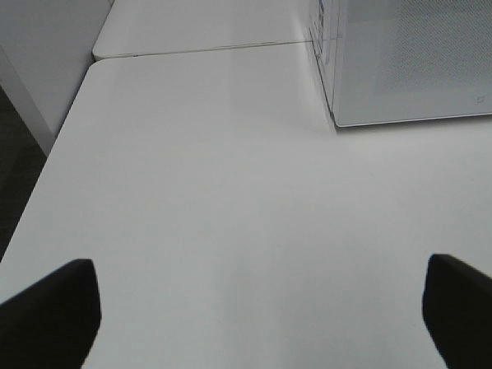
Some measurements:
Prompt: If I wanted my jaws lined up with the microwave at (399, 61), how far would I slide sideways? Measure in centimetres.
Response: About 15.2 centimetres right.

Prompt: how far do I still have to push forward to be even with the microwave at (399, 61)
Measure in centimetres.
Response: Something like 34.8 centimetres.

